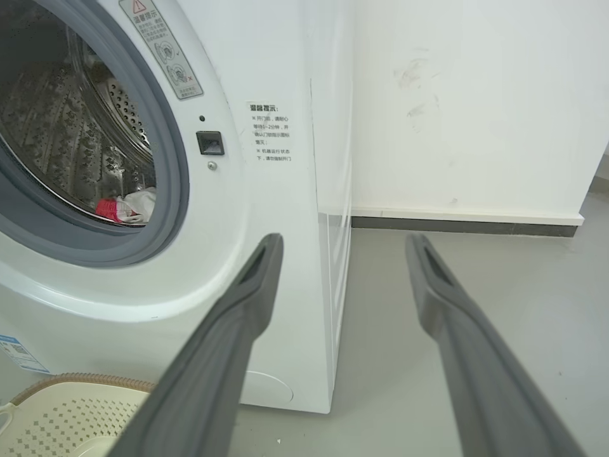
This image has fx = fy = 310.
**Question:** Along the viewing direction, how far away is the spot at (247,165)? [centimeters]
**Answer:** 28.5

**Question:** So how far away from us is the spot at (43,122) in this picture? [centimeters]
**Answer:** 62.6

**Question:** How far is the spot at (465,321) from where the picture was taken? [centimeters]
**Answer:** 7.5

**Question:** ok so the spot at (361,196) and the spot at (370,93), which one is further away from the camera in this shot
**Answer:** spot at (361,196)

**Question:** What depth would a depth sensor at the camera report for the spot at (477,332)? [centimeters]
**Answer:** 7.2

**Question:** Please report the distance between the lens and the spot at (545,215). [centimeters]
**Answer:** 83.0

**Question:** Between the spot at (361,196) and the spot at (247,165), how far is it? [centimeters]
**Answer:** 70.2

